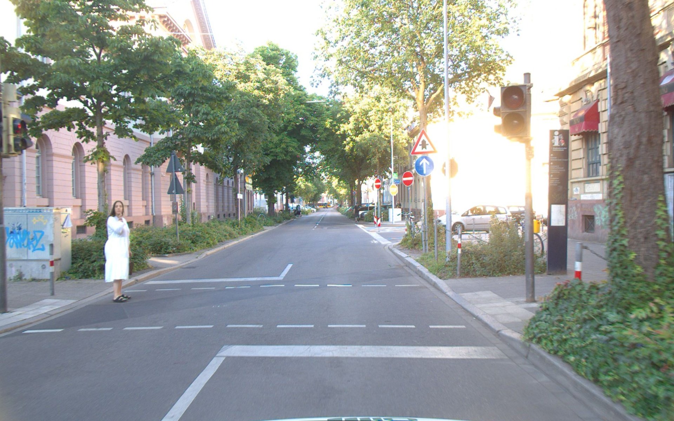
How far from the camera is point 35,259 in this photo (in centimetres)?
1225

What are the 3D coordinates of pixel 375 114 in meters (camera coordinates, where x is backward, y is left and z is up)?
(-48.19, -2.81, 7.52)

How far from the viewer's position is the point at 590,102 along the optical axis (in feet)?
61.0

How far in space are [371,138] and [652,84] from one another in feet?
140

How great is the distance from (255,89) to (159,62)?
21.3m

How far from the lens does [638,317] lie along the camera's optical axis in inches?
193

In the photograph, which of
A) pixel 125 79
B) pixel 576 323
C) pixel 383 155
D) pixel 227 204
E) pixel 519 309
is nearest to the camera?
pixel 576 323

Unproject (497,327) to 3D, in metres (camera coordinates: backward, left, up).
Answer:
(-7.39, -2.03, -1.50)

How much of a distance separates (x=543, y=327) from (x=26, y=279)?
10852 millimetres

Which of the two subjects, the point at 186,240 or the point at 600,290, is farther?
the point at 186,240

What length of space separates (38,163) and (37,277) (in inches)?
503

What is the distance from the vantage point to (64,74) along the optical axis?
1309cm

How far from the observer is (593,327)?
17.1ft

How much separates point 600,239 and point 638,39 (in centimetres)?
1424

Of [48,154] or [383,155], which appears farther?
[383,155]

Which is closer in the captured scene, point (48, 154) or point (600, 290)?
point (600, 290)

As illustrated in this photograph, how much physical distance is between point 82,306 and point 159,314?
1915 mm

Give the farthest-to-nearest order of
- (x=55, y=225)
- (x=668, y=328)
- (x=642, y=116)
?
(x=55, y=225), (x=642, y=116), (x=668, y=328)

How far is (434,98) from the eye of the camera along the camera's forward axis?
22096mm

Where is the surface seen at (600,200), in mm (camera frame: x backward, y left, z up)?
(-17826, -8118, 210)

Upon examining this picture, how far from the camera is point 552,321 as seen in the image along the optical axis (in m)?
6.03

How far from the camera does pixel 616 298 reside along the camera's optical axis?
17.2 feet

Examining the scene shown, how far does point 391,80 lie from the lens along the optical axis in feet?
69.1
